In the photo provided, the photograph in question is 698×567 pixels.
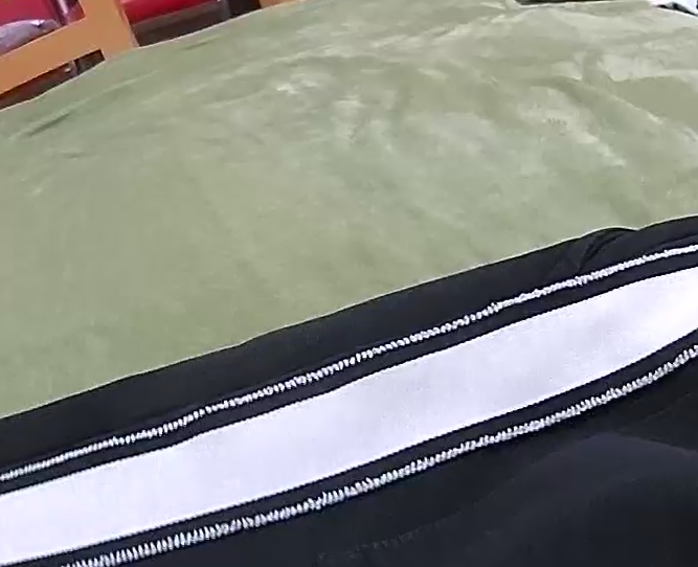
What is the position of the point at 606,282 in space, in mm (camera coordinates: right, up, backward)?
(92, 4, -217)

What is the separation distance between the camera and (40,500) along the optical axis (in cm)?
19.8

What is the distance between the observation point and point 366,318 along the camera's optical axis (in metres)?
0.23

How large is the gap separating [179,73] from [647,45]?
57.4cm

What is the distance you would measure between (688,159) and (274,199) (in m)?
0.29

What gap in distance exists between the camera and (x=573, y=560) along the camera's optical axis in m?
0.16

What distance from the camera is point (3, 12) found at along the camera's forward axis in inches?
69.56

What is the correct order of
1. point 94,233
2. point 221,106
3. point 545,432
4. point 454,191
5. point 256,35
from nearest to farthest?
1. point 545,432
2. point 454,191
3. point 94,233
4. point 221,106
5. point 256,35

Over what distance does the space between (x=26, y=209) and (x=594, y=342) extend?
0.53 m

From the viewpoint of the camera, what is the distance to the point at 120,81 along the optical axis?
0.85m

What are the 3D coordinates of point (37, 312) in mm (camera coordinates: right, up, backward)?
(-207, -14, -397)

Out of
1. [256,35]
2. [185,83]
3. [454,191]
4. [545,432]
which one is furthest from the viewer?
[256,35]

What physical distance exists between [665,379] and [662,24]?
0.68 m

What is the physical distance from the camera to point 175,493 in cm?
20.0

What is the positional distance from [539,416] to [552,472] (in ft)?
0.07

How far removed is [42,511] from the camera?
0.20m

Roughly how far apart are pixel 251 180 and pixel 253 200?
1.50 inches

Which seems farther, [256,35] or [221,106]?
[256,35]

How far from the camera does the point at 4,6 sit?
177.0cm

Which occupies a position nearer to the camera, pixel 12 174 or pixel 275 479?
pixel 275 479

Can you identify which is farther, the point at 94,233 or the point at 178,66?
the point at 178,66

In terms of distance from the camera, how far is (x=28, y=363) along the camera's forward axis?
1.141 ft

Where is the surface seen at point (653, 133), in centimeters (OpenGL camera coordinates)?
(22.5, 11.8, -43.0)
